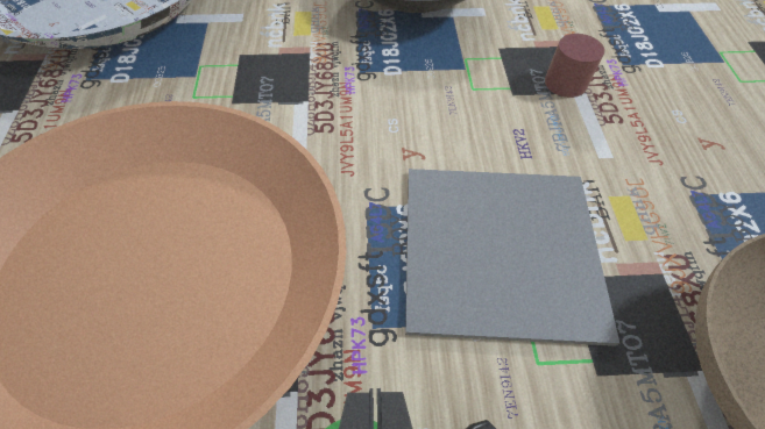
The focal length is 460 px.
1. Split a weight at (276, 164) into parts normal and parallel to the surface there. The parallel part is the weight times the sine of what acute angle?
39°
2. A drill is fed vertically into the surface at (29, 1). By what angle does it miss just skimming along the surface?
90°
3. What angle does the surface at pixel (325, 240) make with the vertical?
50°
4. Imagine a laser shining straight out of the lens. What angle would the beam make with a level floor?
56°
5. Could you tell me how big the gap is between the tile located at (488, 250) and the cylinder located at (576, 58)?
65mm
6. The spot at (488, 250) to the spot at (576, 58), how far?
129mm
